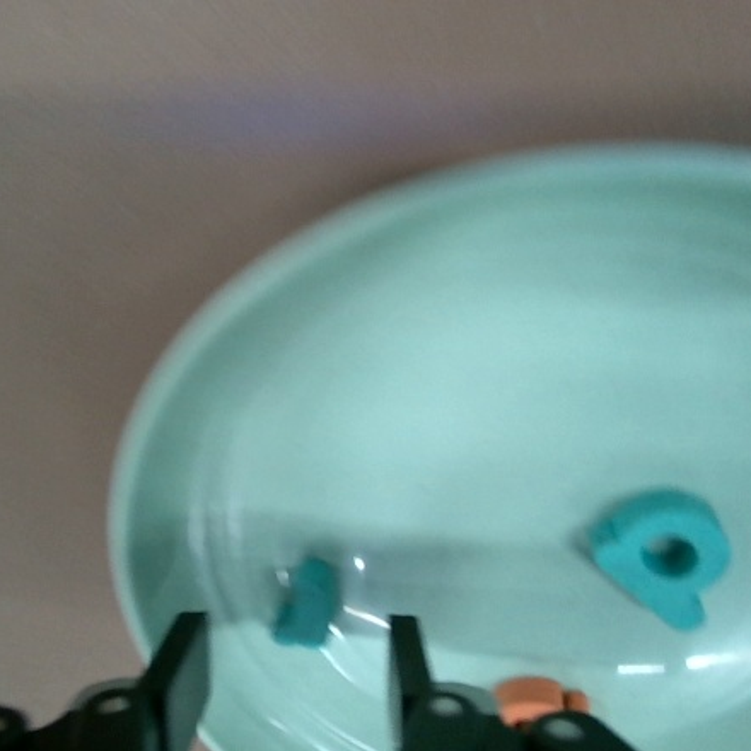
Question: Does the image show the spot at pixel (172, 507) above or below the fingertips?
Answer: Above

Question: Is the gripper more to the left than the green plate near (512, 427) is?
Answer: Yes

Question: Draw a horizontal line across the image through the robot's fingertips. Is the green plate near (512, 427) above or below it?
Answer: Above

